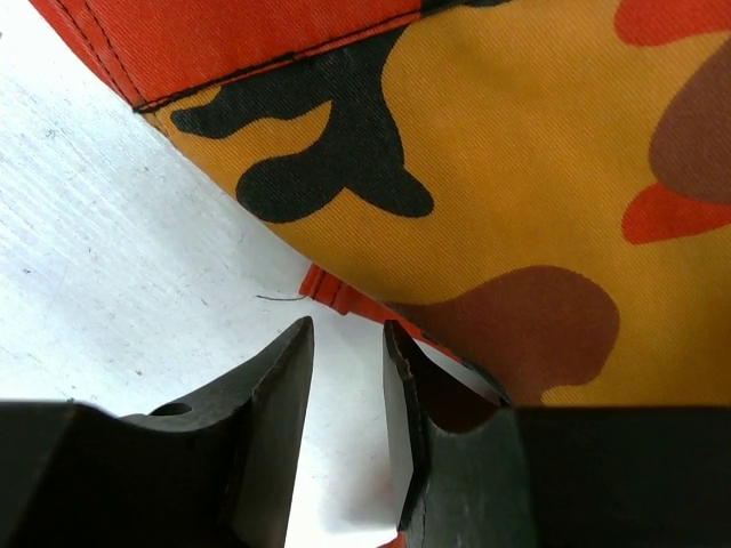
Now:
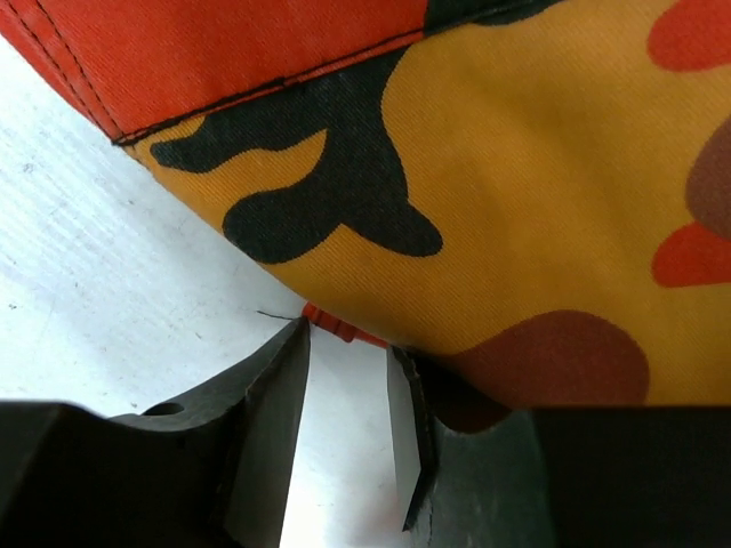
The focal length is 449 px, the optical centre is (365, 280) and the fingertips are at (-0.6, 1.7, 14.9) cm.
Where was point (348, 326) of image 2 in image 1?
[346, 288]
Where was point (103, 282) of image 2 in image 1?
[115, 247]
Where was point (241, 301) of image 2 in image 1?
[246, 268]
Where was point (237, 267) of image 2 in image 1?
[243, 234]
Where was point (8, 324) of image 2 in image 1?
[21, 289]
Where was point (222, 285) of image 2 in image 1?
[228, 252]
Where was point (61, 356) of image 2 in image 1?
[70, 322]
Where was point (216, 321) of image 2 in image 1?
[221, 287]
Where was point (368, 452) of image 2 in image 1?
[361, 422]
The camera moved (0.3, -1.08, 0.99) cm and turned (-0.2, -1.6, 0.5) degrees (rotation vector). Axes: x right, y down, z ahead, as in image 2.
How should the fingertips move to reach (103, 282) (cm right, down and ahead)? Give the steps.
Match in image 1: (115, 247)
Lens distortion: small
Corrected for the turn = (115, 247) rotated by (0.2, 1.6, -0.5) degrees = (131, 248)
Parallax in y = 248 - 282 = -34 px
Pixels from centre = 248 - 280 = -32 px
Depth = (focal length × move down - pixels from centre × move ahead) / parallax = (449 × (-1.08) - (-32) × 0.99) / (-34) = (-484.92 - (-31.68)) / (-34) = -453.24 / (-34) = 13.3 cm
Right of the camera = (x - centre x) × depth / focal length = (103 - 365) × 13.3 / 449 = -7.8 cm
Down from the camera = (y - centre y) × depth / focal length = (282 - 280) × 13.3 / 449 = 0.1 cm
From the fingertips = (right, down, depth) - fingertips = (-7.8, 0.1, 13.3) - (-0.6, 1.7, 14.9) = (-7.2, -1.6, -1.6) cm
Would the fingertips close on that exact spot? no
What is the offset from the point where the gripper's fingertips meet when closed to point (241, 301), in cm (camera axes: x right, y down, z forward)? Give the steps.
Match in image 1: (246, 268)
Lens distortion: small
Corrected for the turn = (246, 268) rotated by (0.2, 1.6, -0.5) degrees = (259, 267)
Parallax in y = 267 - 301 = -34 px
Pixels from centre = 267 - 280 = -13 px
Depth = (focal length × move down - pixels from centre × move ahead) / parallax = (449 × (-1.08) - (-13) × 0.99) / (-34) = (-484.92 - (-12.87)) / (-34) = -472.05 / (-34) = 13.9 cm
Right of the camera = (x - centre x) × depth / focal length = (241 - 365) × 13.9 / 449 = -3.8 cm
Down from the camera = (y - centre y) × depth / focal length = (301 - 280) × 13.9 / 449 = 0.7 cm
From the fingertips = (right, down, depth) - fingertips = (-3.8, 0.7, 13.9) - (-0.6, 1.7, 14.9) = (-3.2, -1.0, -1.0) cm
Would the fingertips close on that exact spot? maybe
